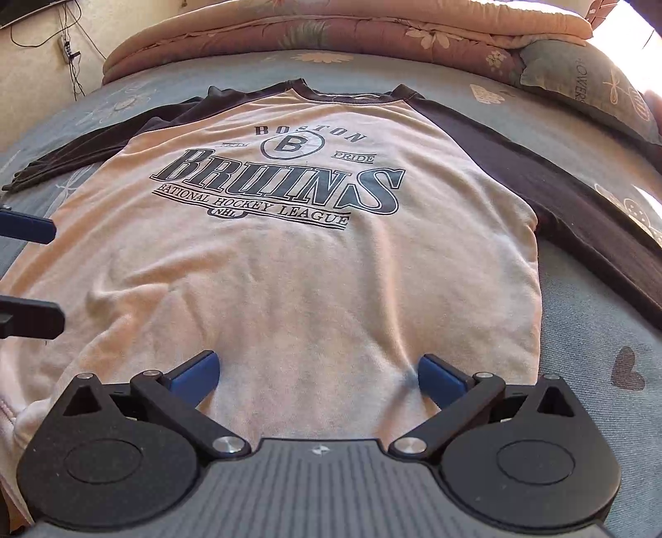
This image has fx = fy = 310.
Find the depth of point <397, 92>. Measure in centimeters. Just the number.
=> 34.7
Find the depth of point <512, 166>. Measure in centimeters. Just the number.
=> 25.7
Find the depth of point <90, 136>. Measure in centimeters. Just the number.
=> 36.1
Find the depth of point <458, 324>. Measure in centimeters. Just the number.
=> 14.5
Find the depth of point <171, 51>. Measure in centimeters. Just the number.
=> 79.3
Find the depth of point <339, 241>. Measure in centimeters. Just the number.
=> 18.4
